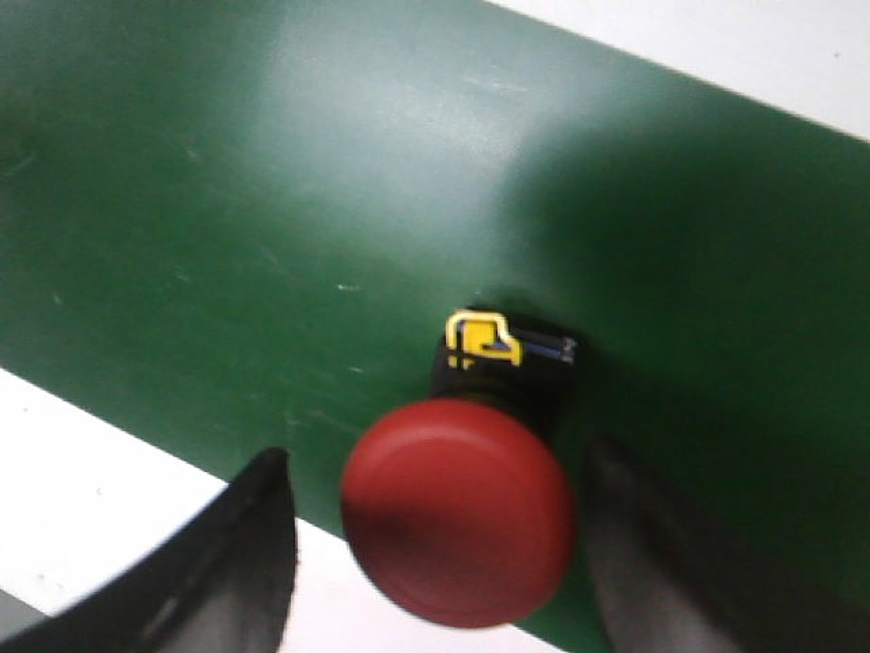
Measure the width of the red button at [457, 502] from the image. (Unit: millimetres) about 38 millimetres
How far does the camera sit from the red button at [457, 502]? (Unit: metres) about 0.105 metres
